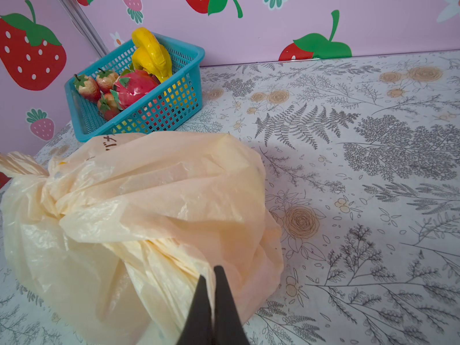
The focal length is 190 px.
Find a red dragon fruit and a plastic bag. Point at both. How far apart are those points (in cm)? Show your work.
Red dragon fruit: pixel (133, 84), depth ≈ 41.3 cm
Plastic bag: pixel (129, 183), depth ≈ 15.6 cm
Offset across the image ≈ 20.7 cm
Depth offset = 41.3 − 15.6 = 25.7 cm
Straight-line distance = √(offset across the image² + depth offset²) = √(20.7² + 25.7²) = 33.0 cm
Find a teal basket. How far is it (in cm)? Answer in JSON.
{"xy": [160, 111], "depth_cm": 36.5}
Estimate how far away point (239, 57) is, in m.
0.52
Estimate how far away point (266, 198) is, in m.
0.27
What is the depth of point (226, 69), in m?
0.50
